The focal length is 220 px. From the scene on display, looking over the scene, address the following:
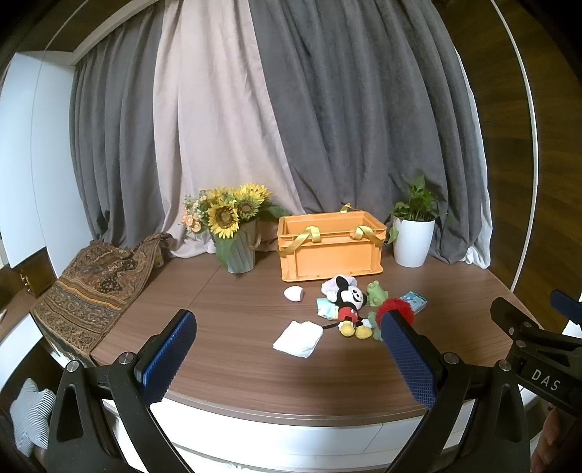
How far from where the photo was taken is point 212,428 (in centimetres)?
29.6

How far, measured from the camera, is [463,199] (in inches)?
19.98

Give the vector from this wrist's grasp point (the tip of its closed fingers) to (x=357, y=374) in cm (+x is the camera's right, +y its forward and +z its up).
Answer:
(11.7, 19.1, -18.0)

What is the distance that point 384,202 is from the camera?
0.687 m

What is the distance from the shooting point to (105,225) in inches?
36.04

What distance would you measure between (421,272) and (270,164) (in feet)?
1.916

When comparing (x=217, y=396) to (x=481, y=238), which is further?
(x=481, y=238)

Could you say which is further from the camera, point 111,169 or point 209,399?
point 111,169

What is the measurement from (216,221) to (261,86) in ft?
1.664

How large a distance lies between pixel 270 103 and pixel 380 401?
2.852 ft

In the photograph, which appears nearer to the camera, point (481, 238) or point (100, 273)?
point (481, 238)

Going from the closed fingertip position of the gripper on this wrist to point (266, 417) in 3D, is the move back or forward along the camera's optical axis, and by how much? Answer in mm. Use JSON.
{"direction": "forward", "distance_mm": 143}

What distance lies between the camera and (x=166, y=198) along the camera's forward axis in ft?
2.526

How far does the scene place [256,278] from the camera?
2.150ft

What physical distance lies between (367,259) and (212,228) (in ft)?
1.402

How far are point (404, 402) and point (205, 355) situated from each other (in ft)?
1.223

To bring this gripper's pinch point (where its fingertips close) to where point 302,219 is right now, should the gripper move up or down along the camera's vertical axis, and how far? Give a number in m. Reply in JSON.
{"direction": "up", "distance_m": 0.123}

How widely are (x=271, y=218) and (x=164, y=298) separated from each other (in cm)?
43.6

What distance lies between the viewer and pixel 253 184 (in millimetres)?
680

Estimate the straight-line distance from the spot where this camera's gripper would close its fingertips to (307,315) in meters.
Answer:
0.377

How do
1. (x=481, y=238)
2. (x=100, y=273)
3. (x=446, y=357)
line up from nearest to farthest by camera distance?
(x=446, y=357)
(x=481, y=238)
(x=100, y=273)

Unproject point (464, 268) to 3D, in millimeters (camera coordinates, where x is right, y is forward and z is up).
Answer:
(575, 561, -69)

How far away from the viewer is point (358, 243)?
1.875ft

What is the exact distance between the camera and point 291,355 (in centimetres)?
38.2

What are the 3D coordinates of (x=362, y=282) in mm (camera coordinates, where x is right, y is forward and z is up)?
(200, 581, -94)

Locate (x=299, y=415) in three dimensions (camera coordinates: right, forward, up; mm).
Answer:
(17, 265, -251)

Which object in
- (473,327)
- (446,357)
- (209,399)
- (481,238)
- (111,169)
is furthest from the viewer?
(111,169)
